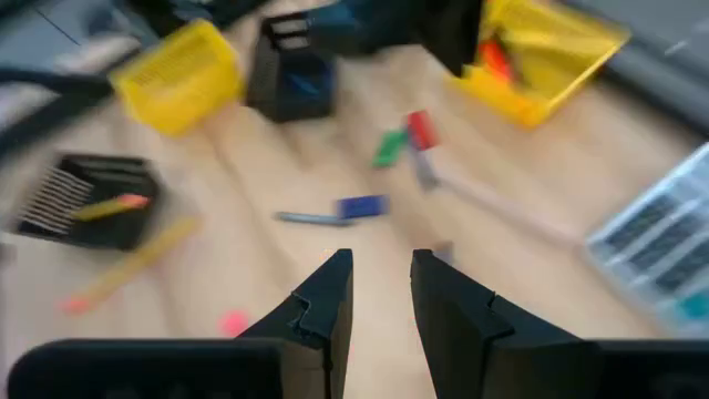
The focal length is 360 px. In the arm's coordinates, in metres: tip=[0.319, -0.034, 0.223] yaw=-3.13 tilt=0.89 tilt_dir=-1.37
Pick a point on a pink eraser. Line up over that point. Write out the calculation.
Pink eraser: pixel (235, 321)
Going straight down, the gripper lands at: (427, 354)
Error right in the image ≈ -0.183 m
Error up in the image ≈ 0.034 m
Image right, in the arm's axes = (cos(yaw), sin(yaw)) = (cos(-3.13), sin(-3.13)) = (-1.000, -0.012)
Image up, in the arm's axes = (-sin(yaw), cos(yaw)) = (0.012, -1.000)
Move = error right × image right + error up × image up = -0.183 × (-1.000, -0.012) + 0.034 × (0.012, -1.000) = (0.183, -0.032) m
Target = tip + move = (0.319, -0.034) + (0.183, -0.032) = (0.502, -0.066) m
Length of the move = √(0.183² + (-0.032)²) = 0.186 m
Lined up before moving (within 0.02 m)? 0.186 ≥ 0.02, so no
